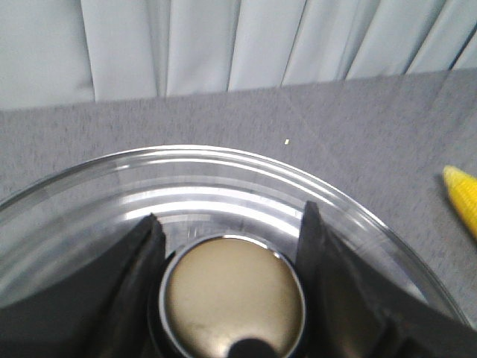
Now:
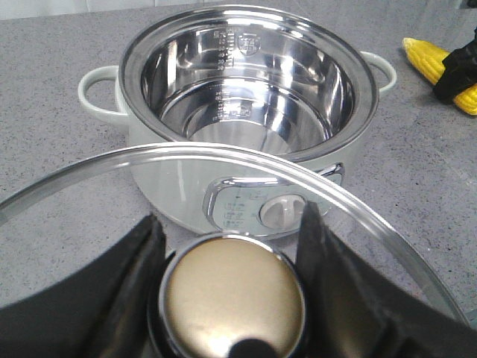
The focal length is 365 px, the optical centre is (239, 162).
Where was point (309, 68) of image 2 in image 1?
hidden
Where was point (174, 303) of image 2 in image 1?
moved
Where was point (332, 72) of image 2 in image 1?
hidden
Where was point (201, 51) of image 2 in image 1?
hidden
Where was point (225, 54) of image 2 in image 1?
hidden
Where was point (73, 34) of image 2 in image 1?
out of view
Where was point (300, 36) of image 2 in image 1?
hidden
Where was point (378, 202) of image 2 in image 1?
out of view
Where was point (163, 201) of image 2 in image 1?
out of view
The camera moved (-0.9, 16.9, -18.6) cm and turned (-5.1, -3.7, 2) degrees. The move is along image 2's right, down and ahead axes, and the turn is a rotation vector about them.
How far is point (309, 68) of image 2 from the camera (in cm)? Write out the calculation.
In image 1: hidden, so can't triangulate
Depth: about 40.9 cm
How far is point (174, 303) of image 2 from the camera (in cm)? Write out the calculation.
In image 1: it moved, so can't triangulate
Depth: about 9.1 cm
